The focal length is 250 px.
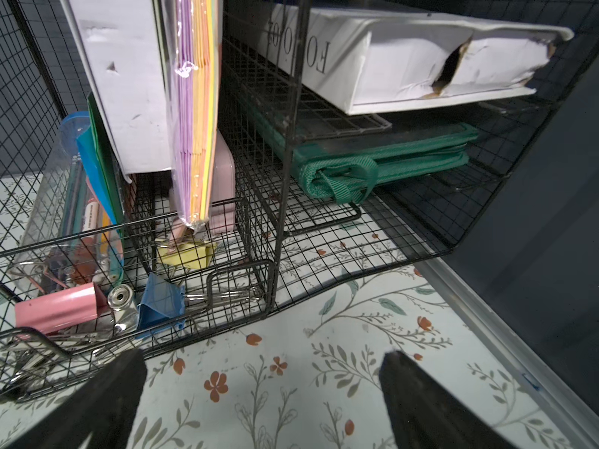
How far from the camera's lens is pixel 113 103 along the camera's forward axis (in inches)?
5.67

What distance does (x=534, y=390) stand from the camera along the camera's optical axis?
0.22m

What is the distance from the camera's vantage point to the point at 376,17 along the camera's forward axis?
132 mm

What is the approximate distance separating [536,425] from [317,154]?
0.739ft

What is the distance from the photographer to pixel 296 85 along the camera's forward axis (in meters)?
0.11

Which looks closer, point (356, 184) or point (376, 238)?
point (356, 184)

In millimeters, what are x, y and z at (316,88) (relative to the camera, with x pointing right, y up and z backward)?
(11, 88, -176)

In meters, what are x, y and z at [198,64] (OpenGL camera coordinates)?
(-0.051, 0.075, -0.120)

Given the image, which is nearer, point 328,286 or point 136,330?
point 136,330

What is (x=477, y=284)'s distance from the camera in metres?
0.32

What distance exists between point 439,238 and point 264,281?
0.732 feet

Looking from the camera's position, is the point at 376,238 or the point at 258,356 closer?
the point at 258,356

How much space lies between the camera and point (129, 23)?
0.12 meters

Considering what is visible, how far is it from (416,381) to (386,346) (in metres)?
0.14

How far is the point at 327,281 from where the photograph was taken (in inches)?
9.87

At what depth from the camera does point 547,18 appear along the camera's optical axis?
8.64 inches

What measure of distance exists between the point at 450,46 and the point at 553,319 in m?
0.25
